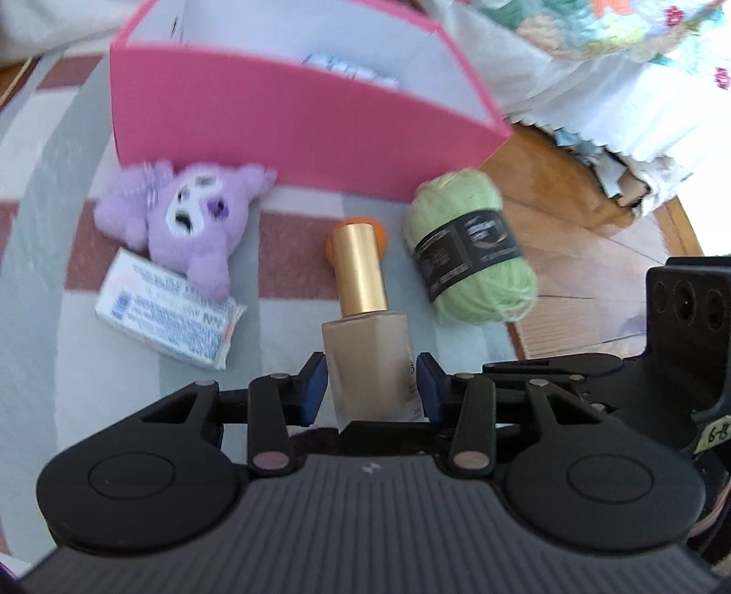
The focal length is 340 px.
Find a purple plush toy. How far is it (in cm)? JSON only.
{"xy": [188, 217], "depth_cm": 17.2}
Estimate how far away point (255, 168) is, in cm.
21.8
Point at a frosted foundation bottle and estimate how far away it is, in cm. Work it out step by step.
Location: (371, 372)
Edges: (322, 331), (406, 318)
Apparent size = √((406 − 322)² + (331 − 318)²) = 85 px
Real size ≈ 3.9 cm
Distance = focal length × real size ÷ apparent size = 340 × 3.9 ÷ 85 = 15.6 cm
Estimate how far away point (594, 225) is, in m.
0.554
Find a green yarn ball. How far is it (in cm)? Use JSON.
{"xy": [498, 294], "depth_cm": 22.0}
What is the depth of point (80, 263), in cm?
16.1
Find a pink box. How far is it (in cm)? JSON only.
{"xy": [211, 79], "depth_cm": 15.0}
